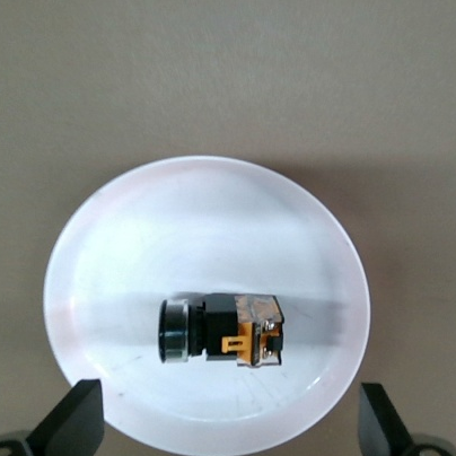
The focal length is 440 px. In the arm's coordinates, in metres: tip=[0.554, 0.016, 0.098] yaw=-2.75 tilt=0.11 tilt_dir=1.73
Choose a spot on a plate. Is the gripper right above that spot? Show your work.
Plate: pixel (182, 227)
Going straight down, the gripper lands at: (245, 317)
Offset right in the image ≈ -0.038 m
Offset up in the image ≈ 0.043 m
Image right, in the arm's axes = (cos(yaw), sin(yaw)) = (cos(-2.75), sin(-2.75)) = (-0.924, -0.382)
Image up, in the arm's axes = (-sin(yaw), cos(yaw)) = (0.382, -0.924)
Move = offset right × image right + offset up × image up = -0.038 × (-0.924, -0.382) + 0.043 × (0.382, -0.924) = (0.052, -0.025) m
New position = tip + move = (0.554, 0.016) + (0.052, -0.025) = (0.606, -0.009) m
Distance to move = √(0.052² + (-0.025)²) = 0.058 m
Lined up (within 0.02 m)? 0.058 ≥ 0.02, so no
